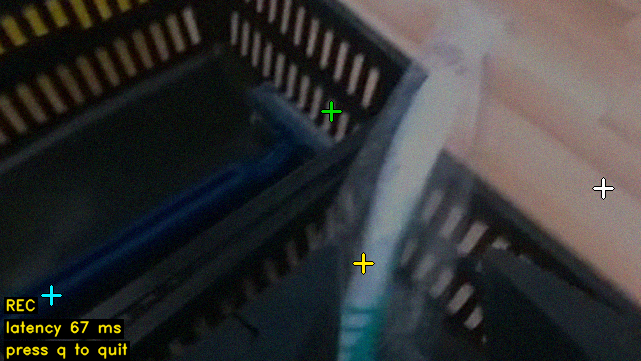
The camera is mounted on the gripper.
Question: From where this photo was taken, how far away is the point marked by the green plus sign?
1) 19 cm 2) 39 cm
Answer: 1

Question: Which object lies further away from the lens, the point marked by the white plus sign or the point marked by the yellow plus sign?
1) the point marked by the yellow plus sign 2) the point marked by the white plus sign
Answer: 2

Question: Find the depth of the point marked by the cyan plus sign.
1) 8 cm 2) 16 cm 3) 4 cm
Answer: 2

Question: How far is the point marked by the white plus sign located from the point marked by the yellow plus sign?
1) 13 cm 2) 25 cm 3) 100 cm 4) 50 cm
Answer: 1

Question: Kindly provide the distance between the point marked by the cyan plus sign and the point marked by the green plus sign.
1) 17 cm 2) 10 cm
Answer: 2

